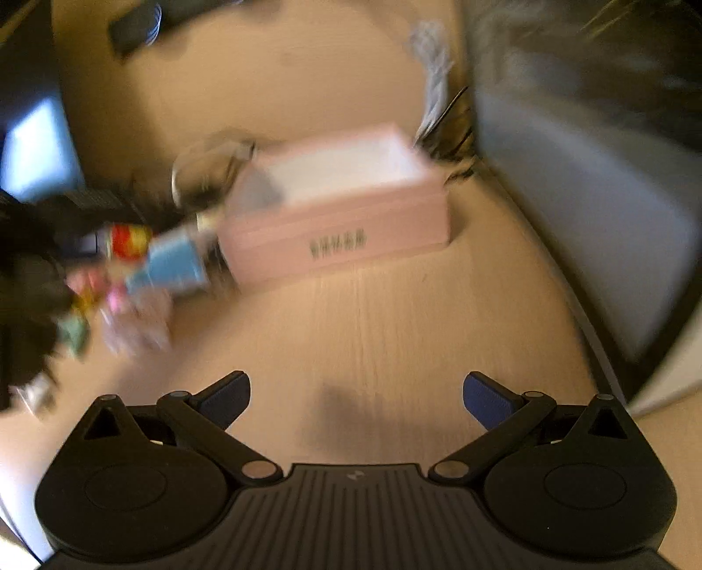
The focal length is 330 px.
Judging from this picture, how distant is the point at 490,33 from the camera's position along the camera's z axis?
0.743ft

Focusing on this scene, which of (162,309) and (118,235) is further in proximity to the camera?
(118,235)

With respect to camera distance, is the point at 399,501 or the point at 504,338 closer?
the point at 399,501

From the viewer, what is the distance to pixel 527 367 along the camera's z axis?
0.192 m

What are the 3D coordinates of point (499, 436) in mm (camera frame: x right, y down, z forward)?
(34, 32, 67)

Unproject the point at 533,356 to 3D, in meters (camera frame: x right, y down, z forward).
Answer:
(0.121, 0.038, 0.197)

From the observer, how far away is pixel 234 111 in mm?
401

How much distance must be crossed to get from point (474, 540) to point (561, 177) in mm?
232

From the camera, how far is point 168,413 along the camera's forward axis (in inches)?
2.84

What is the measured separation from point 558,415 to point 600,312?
127mm

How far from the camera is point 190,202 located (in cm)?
43.3

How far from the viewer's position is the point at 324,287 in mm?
286

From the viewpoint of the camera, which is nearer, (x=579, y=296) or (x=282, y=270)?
(x=579, y=296)

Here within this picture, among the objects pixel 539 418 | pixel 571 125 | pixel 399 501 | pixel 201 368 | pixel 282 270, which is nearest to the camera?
pixel 399 501

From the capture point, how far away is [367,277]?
28.4 centimetres

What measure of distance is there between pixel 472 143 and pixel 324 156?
0.190m

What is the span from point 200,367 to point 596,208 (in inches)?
12.12

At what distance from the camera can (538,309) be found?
223mm

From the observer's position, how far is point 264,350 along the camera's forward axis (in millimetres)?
246

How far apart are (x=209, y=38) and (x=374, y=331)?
0.457 m

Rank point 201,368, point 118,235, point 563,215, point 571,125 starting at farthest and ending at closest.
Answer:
point 118,235
point 201,368
point 563,215
point 571,125

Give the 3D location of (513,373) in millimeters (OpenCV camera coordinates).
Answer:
(102, 48, 191)

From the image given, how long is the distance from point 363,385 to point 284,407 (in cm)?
5.5
